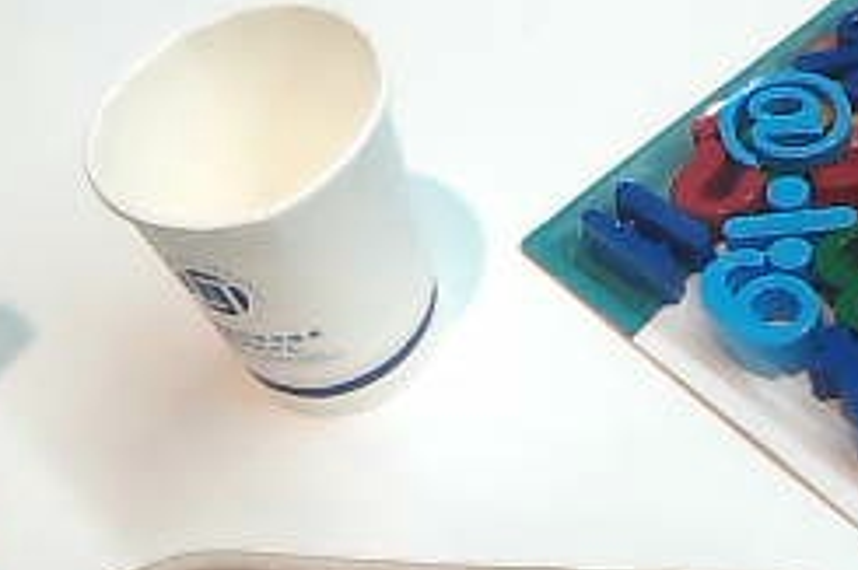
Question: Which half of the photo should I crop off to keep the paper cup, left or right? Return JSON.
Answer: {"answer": "right"}

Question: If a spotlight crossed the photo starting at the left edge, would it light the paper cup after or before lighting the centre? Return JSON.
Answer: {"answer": "before"}

